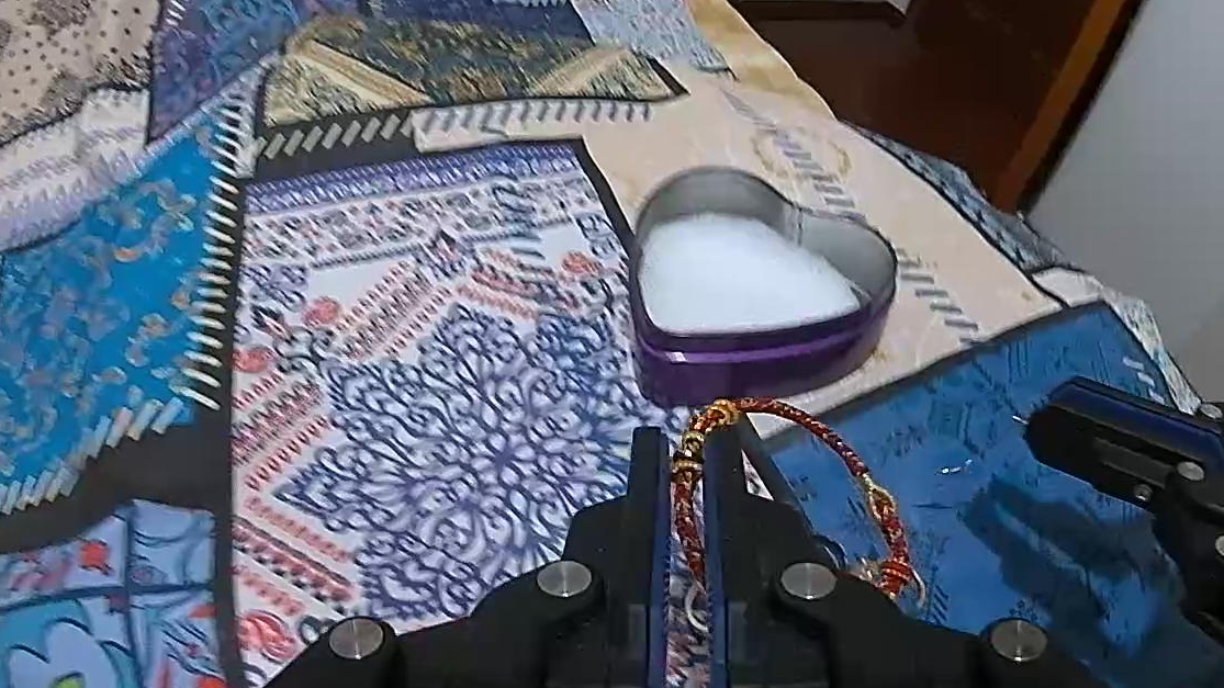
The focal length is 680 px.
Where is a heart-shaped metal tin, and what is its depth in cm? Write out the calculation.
Position in the image: (807, 356)
Opposite edges: (629, 285), (895, 285)
Span in the image = 895 − 629 = 266 px
Real span ≈ 9.5 cm
Depth = focal length × real span / span in the image = 680 × 9.5 / 266 = 24.3 cm
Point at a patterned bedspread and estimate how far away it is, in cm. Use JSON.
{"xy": [270, 251], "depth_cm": 24.9}
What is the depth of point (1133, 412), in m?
0.147
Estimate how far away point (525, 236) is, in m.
0.289
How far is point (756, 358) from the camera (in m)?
0.219
